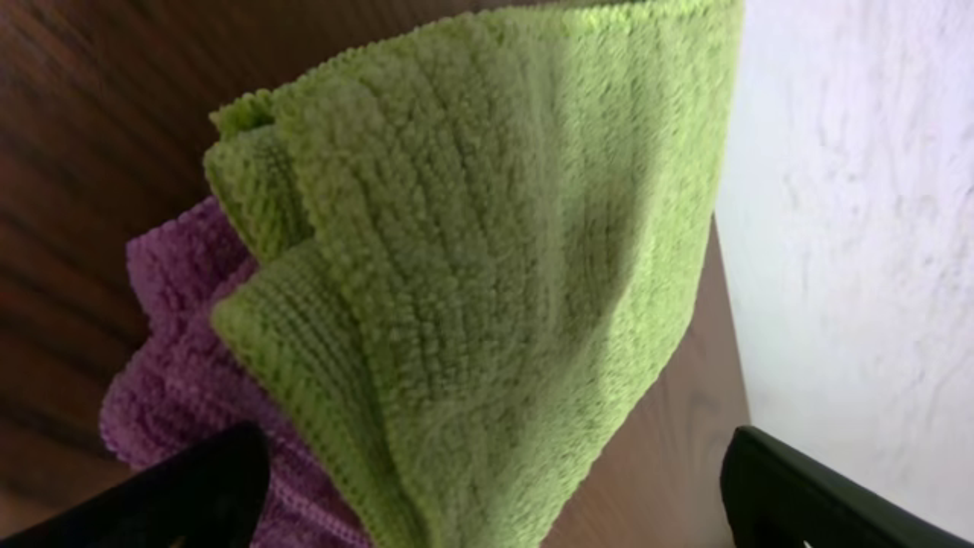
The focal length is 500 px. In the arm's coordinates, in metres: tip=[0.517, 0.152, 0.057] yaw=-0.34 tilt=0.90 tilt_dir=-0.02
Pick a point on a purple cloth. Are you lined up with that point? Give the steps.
Purple cloth: at (174, 379)
Going straight down, the gripper lands at: (300, 361)
Gap right in the picture ≈ -0.039 m
Gap up in the picture ≈ 0.013 m, after correcting for the viewing angle (in raw pixels, the point is below the landing spot)
Picture right, in the arm's axes = (cos(yaw), sin(yaw)) = (cos(-0.34), sin(-0.34)) = (0.943, -0.333)
Picture up, in the arm's axes = (-sin(yaw), cos(yaw)) = (0.333, 0.943)
Move = gap right × picture right + gap up × picture up = -0.039 × (0.943, -0.333) + 0.013 × (0.333, 0.943) = (-0.032, 0.025) m
Goal = tip + move = (0.517, 0.152) + (-0.032, 0.025) = (0.485, 0.177) m
Distance to move = √((-0.032)² + 0.025²) = 0.041 m
Lined up (within 0.02 m)? 0.041 ≥ 0.02, so no
